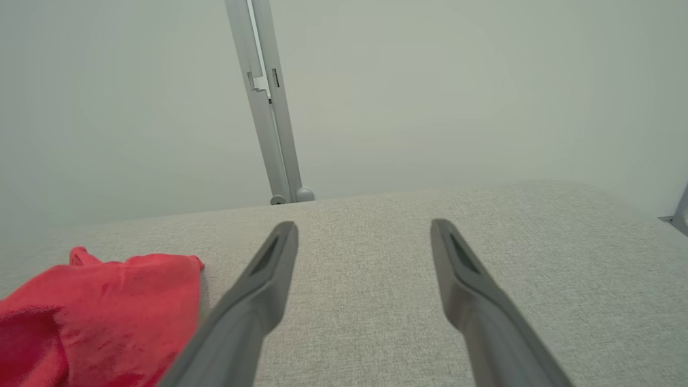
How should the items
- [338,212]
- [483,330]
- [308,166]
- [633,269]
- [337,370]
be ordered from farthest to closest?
[308,166] → [338,212] → [633,269] → [337,370] → [483,330]

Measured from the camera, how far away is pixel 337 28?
0.62m

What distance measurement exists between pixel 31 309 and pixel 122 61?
0.64 meters

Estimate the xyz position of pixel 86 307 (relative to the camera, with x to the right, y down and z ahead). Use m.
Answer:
(-0.122, 0.054, 0.158)

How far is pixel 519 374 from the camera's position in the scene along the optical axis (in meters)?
0.06

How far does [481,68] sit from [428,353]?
1.950 feet

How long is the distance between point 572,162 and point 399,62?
0.45m

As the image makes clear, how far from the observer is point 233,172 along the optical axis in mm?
740

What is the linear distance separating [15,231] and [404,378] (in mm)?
1017

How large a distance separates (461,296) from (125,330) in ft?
0.56

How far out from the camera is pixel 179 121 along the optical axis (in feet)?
2.26

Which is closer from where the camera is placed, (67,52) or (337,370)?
(337,370)

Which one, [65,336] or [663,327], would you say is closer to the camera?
[65,336]

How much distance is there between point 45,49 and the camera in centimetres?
62.6

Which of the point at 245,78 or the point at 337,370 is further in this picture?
the point at 245,78

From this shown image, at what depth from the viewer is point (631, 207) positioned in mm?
379

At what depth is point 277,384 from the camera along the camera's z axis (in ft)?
0.70

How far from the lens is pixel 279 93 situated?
0.68m

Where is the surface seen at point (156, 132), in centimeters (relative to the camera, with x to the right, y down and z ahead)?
(-38.3, -12.5, 69.8)

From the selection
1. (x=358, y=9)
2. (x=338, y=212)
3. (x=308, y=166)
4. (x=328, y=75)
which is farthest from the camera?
(x=308, y=166)

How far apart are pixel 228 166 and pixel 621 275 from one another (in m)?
0.68

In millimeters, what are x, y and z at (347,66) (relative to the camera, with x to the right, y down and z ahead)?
(8, -245, 654)

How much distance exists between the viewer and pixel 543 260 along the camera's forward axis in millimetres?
293
